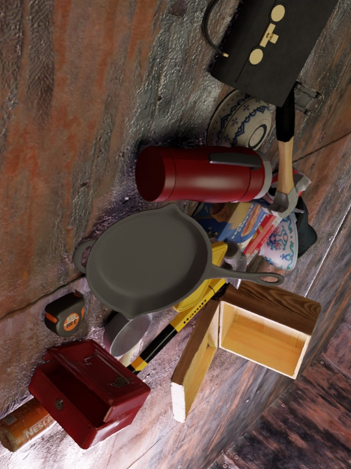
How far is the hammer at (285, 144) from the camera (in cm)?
105.6
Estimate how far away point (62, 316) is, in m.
0.88
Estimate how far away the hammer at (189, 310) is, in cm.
112.1
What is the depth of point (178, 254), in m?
0.92
